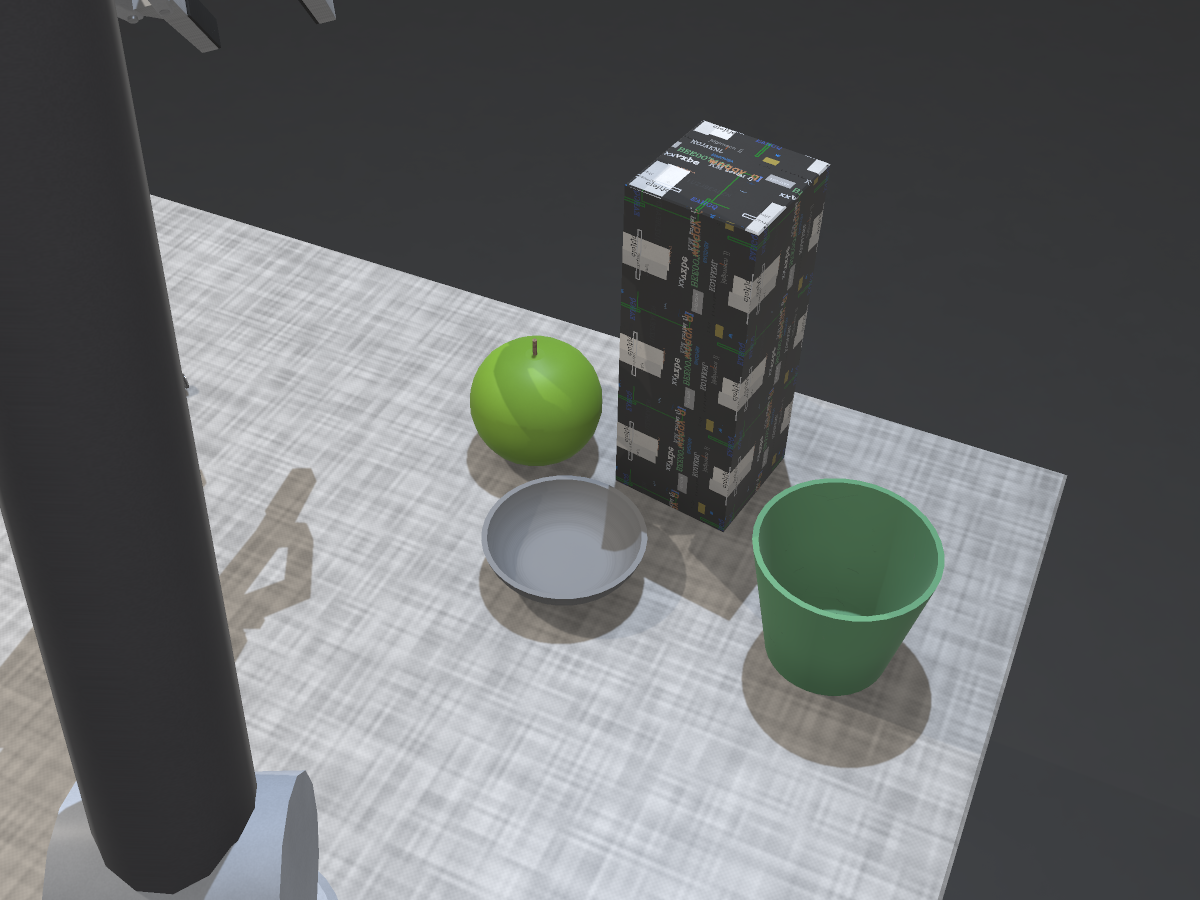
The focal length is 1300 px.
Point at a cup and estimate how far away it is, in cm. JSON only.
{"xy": [843, 573], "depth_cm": 67.5}
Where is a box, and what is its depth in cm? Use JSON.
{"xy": [713, 317], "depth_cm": 62.9}
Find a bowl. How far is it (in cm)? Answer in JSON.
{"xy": [564, 539], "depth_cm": 71.2}
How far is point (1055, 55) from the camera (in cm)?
256.2
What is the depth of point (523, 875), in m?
0.575
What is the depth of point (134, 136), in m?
0.335
